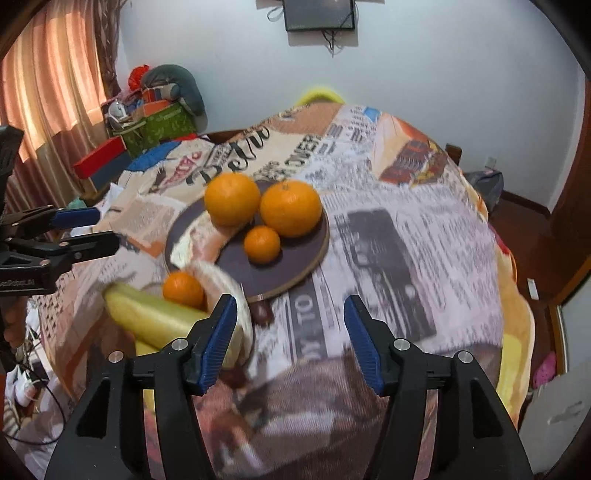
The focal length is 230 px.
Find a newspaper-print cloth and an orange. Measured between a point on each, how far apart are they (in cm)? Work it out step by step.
Newspaper-print cloth: pixel (413, 244), depth ≈ 23.5 cm
Orange: pixel (290, 205), depth ≈ 22.2 cm
Offset in the image plane ≈ 14.6 cm
Depth offset = 23.5 − 22.2 = 1.3 cm
Total distance = √(offset in the image plane² + depth offset²) = √(14.6² + 1.3²) = 14.7 cm
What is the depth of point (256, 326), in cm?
18.4
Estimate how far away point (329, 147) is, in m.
0.465
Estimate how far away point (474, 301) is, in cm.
18.3
